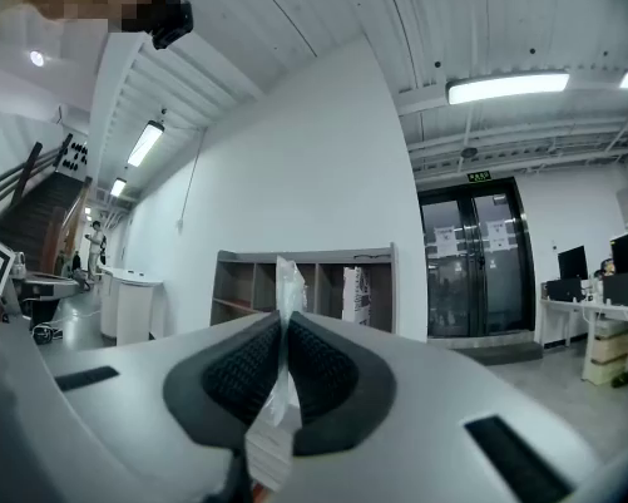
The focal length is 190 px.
Is distance camera to the spot at pixel [424, 217] smaller than 6 ft? no
Which one is more distant from the lens: the spot at pixel [206, 141] or the spot at pixel [196, 269]? the spot at pixel [206, 141]
Please tell me the depth of the spot at pixel [454, 237] as seen from the camera. No need to be exact. 10 ft
Please tell me the depth of the spot at pixel [187, 243] as seen from the camera. No need to be exact. 5 ft
Is the spot at pixel [250, 127] further away from the camera than the spot at pixel [367, 64]? yes
